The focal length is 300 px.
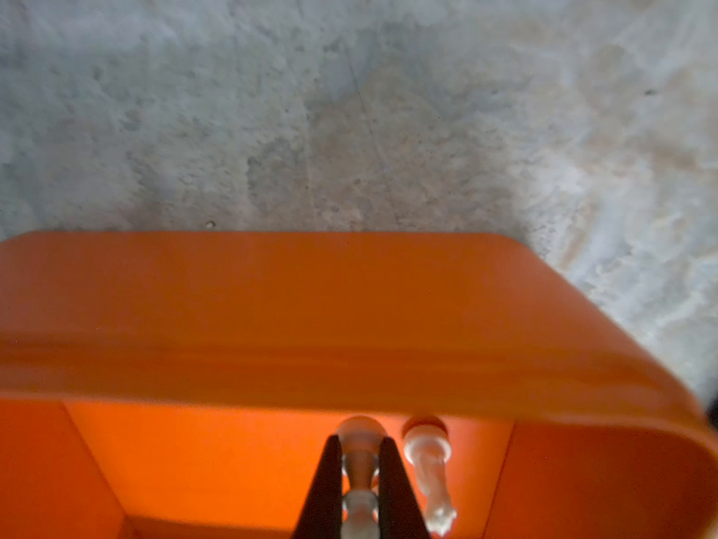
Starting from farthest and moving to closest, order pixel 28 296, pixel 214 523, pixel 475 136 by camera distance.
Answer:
pixel 214 523 → pixel 475 136 → pixel 28 296

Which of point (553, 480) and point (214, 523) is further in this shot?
point (214, 523)

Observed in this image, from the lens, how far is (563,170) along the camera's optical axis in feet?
0.267

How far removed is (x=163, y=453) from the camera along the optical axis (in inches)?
5.29

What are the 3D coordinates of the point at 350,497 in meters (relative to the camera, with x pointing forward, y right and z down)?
(0.080, -0.002, 0.057)

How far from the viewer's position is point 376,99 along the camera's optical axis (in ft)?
0.255

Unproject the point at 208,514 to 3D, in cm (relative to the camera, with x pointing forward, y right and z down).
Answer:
(15.2, -7.7, 11.8)

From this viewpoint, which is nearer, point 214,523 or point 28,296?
point 28,296

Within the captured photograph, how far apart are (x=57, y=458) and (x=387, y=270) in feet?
0.524

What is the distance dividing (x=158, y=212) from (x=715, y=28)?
0.478 feet

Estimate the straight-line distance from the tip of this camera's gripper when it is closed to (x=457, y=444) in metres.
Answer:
0.050

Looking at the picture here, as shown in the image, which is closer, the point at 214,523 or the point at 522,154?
the point at 522,154

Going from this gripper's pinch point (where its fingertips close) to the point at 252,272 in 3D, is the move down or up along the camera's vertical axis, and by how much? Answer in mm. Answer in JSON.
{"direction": "up", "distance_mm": 52}

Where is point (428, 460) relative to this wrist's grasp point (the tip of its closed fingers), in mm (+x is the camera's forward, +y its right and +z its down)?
(13, 26, 10)

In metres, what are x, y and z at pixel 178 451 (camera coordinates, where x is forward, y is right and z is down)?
(0.133, -0.081, 0.076)

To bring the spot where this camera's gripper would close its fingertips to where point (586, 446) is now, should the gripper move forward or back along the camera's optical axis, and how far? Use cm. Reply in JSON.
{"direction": "back", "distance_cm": 2.1}

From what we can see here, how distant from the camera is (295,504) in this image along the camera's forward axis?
143 millimetres

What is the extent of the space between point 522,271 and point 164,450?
159 mm

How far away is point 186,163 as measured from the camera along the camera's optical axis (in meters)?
0.087

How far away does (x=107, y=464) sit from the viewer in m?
0.140

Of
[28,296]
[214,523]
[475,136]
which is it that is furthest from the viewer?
[214,523]

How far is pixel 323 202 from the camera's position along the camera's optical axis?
89 mm

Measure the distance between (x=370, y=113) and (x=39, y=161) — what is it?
0.322ft

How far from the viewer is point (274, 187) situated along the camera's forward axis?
0.088m

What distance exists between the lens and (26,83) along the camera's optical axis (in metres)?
0.081

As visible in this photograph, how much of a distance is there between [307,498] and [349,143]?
8.2 cm

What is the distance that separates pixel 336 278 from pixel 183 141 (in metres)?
0.060
